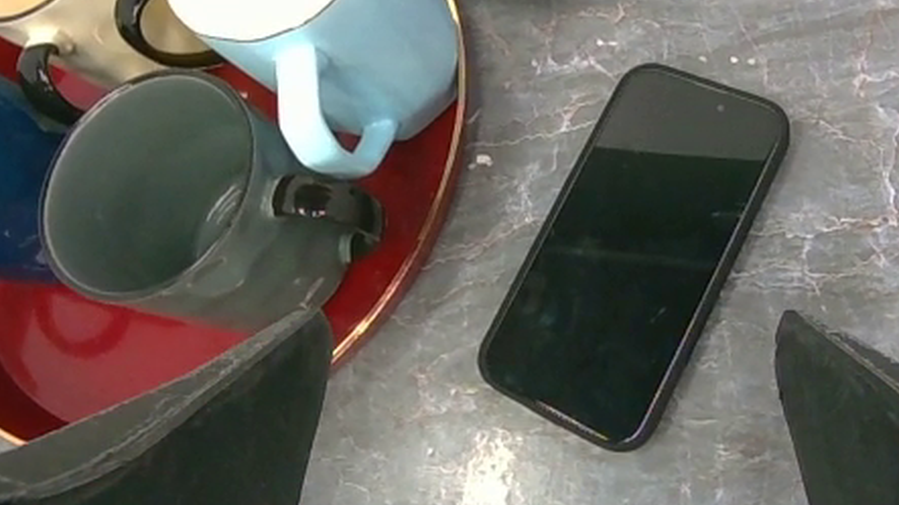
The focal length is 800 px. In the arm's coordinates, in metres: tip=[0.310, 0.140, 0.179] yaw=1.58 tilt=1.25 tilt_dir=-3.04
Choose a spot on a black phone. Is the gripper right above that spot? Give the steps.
Black phone: at (636, 250)
Where the gripper would land: (668, 431)
Error right in the image ~ -0.006 m
Error up in the image ~ 0.068 m
Image right, in the arm's axes = (cos(yaw), sin(yaw)) = (cos(1.58), sin(1.58)) = (-0.009, 1.000)
Image up, in the arm's axes = (-sin(yaw), cos(yaw)) = (-1.000, -0.009)
Move = error right * image right + error up * image up = -0.006 * (-0.009, 1.000) + 0.068 * (-1.000, -0.009) = (-0.068, -0.007) m
Goal = tip + move = (0.310, 0.140) + (-0.068, -0.007) = (0.242, 0.133) m
Length of the move = sqrt((-0.068)**2 + (-0.007)**2) = 0.068 m
Lined up (within 0.02 m)? 0.068 >= 0.02, so no
